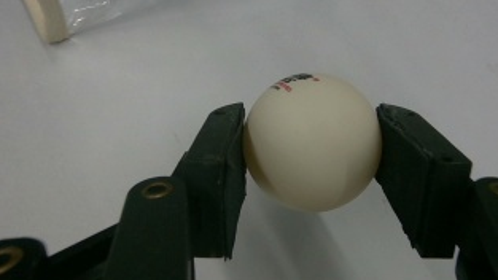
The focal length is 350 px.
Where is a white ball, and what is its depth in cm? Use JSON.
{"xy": [312, 140], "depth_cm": 7.2}
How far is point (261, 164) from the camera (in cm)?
7.8
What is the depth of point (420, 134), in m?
0.073
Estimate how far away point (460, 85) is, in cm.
17.0
